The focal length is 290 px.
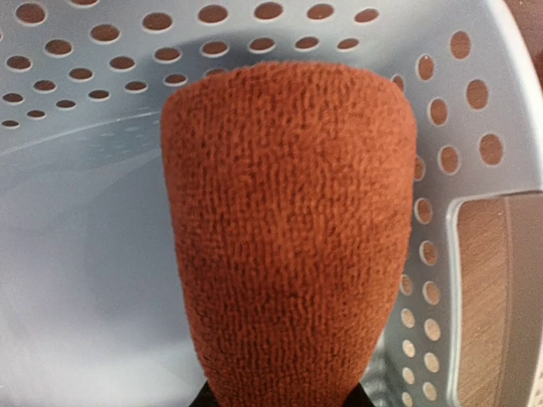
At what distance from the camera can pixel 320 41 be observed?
7.8cm

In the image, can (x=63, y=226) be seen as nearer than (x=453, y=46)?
No

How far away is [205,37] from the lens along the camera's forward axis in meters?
0.068

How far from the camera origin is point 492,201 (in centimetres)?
14.0

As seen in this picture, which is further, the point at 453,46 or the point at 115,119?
the point at 115,119

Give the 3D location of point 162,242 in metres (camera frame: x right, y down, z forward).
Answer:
(-0.046, 0.012, 0.106)

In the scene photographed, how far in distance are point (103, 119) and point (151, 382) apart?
117 mm

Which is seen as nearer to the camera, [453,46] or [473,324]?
[453,46]

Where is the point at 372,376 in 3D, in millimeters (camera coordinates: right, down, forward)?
(47, 83, 122)

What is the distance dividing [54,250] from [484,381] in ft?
0.875

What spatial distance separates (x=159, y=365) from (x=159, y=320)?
0.023 m

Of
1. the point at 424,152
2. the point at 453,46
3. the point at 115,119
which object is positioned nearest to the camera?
the point at 453,46

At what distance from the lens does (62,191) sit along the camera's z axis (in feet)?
0.322

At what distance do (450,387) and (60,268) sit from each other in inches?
6.44

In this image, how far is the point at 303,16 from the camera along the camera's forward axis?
66 mm

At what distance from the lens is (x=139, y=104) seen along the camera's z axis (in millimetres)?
95

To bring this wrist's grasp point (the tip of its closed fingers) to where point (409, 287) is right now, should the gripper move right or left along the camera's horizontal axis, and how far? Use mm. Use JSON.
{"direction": "right", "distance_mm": 48}

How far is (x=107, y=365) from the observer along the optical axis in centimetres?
10.2

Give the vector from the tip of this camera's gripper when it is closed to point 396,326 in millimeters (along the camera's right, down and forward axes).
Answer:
(49, -4, 15)

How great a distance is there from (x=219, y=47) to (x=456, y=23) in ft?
0.227

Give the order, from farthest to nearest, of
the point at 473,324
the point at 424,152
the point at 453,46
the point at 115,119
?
the point at 473,324, the point at 115,119, the point at 424,152, the point at 453,46

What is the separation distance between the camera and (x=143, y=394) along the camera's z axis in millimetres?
105

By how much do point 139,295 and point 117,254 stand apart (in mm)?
19

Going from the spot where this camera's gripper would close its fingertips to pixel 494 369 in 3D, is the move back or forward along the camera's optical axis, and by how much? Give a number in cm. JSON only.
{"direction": "forward", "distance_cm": 4.9}

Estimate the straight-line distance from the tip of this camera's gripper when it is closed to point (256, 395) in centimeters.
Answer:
4.2

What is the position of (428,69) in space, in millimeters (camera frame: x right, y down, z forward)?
(46, -43, 72)

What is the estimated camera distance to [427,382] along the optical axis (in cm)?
8.9
